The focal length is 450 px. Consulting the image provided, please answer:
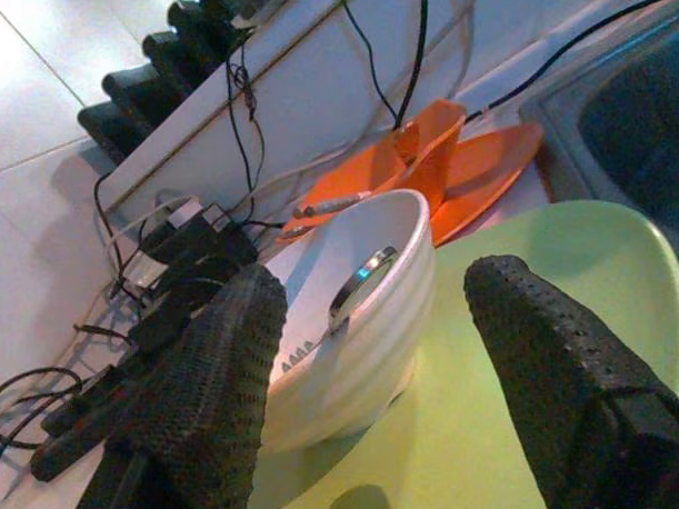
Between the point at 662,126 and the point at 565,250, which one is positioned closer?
the point at 565,250

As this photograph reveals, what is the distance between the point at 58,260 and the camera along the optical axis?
678 mm

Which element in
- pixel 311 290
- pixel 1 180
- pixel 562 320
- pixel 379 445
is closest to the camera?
pixel 562 320

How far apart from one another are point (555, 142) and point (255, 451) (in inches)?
13.78

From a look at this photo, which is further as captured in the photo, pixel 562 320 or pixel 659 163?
pixel 659 163

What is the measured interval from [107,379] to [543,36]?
1.983 feet

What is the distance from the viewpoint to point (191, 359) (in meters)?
0.069

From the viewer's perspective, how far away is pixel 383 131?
0.553m

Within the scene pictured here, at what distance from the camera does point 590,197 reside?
0.258m

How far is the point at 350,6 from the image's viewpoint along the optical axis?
0.500 m

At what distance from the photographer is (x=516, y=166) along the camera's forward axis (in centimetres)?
33.5

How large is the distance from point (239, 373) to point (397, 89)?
50.1 cm

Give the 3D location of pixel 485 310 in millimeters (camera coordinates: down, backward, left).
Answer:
(12, -97, -32)

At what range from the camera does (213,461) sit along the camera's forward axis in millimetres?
62

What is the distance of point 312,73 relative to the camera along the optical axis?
1.809 ft

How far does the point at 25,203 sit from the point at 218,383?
0.767 m

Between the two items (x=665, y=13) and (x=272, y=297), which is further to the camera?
(x=665, y=13)

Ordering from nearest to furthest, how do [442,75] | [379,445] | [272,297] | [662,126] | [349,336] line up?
1. [272,297]
2. [349,336]
3. [379,445]
4. [662,126]
5. [442,75]

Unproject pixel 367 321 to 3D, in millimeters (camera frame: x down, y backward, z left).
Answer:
(22, -143, -9)

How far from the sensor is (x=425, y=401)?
7.44 inches

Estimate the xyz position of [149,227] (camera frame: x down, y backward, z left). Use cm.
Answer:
(-4.1, -68.7, 29.2)

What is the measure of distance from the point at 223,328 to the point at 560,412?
5.5 centimetres

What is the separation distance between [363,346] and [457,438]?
0.055m
